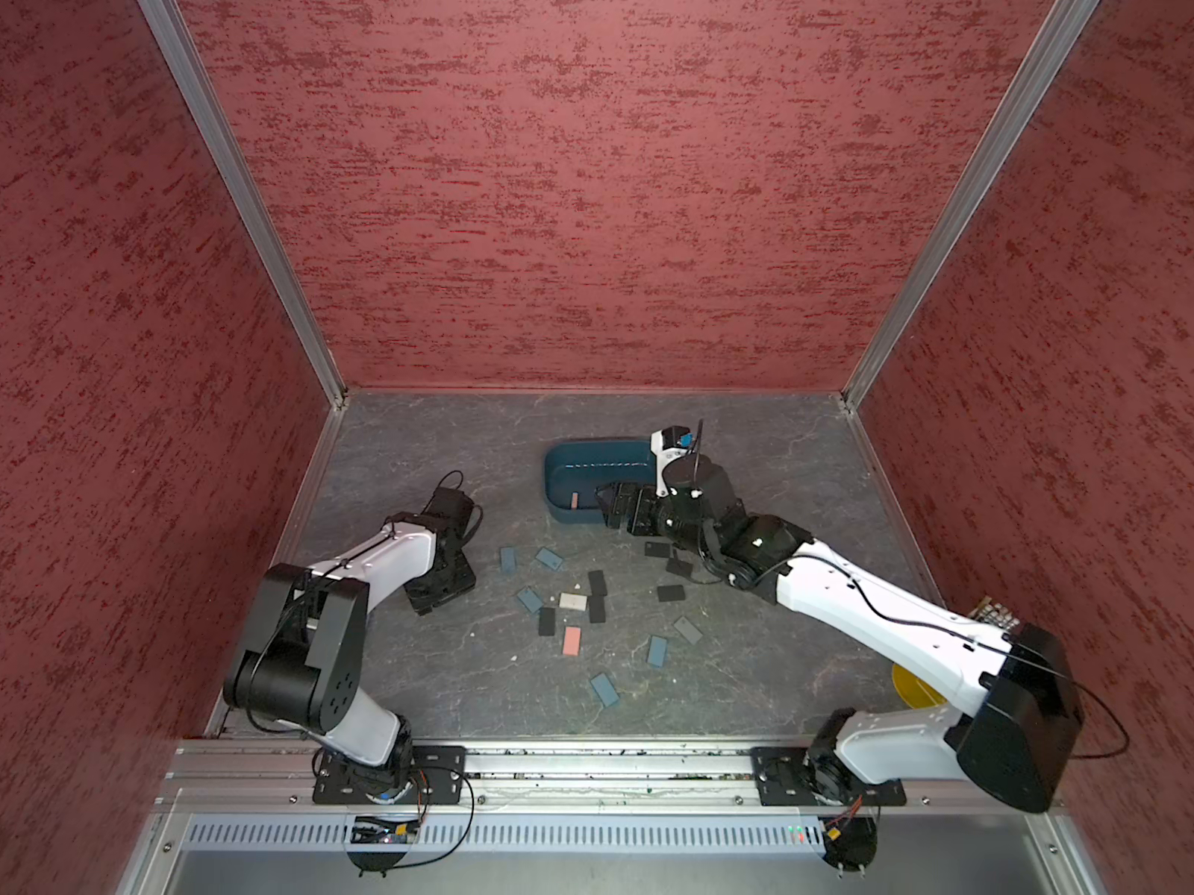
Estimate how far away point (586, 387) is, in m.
1.261
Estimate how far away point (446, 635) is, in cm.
88.5
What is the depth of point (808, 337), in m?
1.142
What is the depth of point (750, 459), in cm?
112.1
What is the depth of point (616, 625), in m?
0.898
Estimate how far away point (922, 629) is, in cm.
46.1
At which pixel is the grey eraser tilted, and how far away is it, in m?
(682, 625), 0.891 m
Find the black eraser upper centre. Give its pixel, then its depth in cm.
(596, 578), 94.8 cm
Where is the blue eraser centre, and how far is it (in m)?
(530, 600), 0.917 m
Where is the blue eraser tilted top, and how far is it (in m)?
(548, 557), 0.969 m
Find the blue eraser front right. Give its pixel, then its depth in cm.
(658, 647), 86.6 cm
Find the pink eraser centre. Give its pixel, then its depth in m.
(572, 635), 0.881 m
